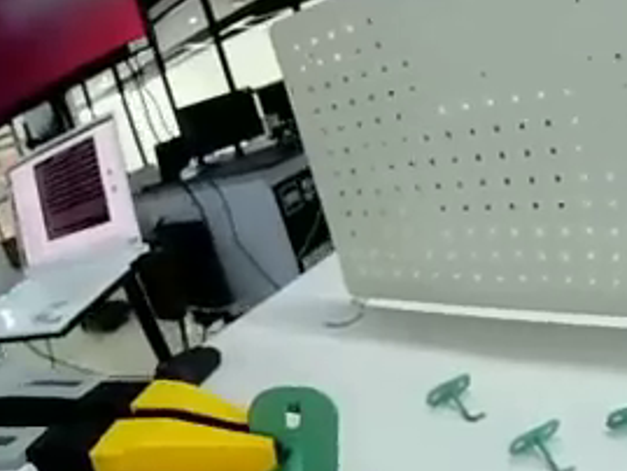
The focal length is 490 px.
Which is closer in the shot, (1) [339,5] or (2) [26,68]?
(1) [339,5]

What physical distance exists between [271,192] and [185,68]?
131.31 inches

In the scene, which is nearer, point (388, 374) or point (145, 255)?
point (388, 374)

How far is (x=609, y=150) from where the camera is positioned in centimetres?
37.0

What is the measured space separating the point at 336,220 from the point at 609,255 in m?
0.327

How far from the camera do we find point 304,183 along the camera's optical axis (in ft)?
8.482

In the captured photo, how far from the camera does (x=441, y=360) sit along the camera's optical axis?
0.473 m

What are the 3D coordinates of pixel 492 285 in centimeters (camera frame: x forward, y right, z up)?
(50.5, 19.3, -5.2)

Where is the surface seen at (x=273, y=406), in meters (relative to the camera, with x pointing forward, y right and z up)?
(0.129, -0.011, -0.047)

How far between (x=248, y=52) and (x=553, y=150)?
14.499 feet

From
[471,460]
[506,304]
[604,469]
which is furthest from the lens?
[506,304]

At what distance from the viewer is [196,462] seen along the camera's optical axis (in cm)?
10.9

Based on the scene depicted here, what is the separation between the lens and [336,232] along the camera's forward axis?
62.0 cm

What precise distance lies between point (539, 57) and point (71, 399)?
42.0 centimetres

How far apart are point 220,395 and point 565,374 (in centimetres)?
36.2

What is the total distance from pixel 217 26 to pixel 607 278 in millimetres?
4740

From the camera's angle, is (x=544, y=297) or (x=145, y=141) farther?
(x=145, y=141)

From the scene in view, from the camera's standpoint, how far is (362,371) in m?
0.497

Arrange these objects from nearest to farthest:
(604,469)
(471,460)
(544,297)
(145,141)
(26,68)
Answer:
(604,469) → (471,460) → (544,297) → (26,68) → (145,141)

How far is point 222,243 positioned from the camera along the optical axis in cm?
269.0

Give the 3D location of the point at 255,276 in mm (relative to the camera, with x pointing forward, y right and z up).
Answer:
(2649, -314, -220)

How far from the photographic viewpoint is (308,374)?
52.2cm

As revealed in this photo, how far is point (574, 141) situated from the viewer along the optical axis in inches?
15.30
